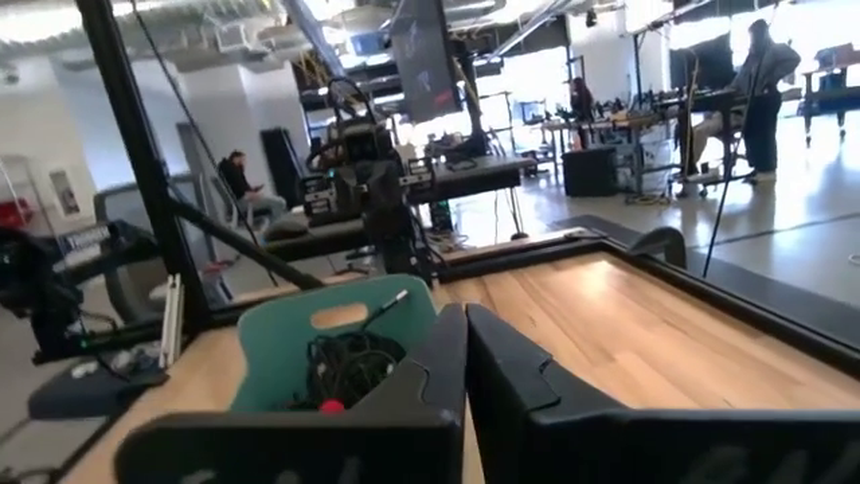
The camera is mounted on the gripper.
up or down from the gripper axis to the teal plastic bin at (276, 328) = down
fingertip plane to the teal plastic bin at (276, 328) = 25.7 cm
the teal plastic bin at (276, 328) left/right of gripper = left
